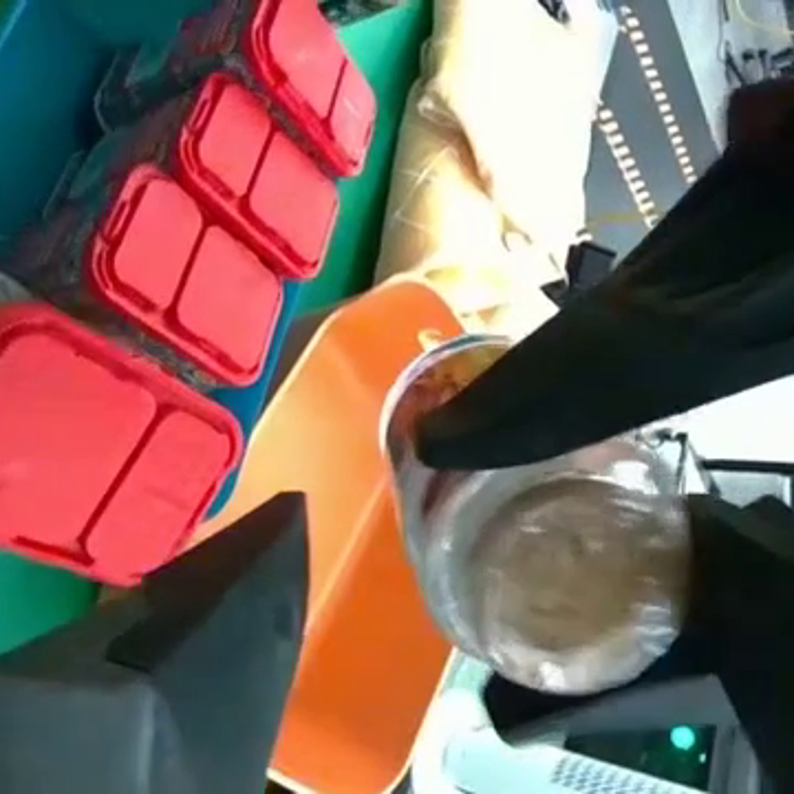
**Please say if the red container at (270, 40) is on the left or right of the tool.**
left

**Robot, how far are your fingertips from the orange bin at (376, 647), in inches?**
10.7

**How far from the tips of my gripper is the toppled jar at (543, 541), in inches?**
0.6

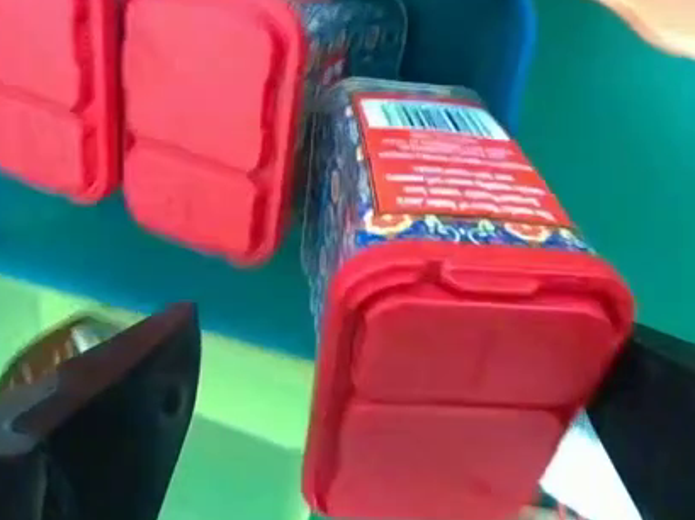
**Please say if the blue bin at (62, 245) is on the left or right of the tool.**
left

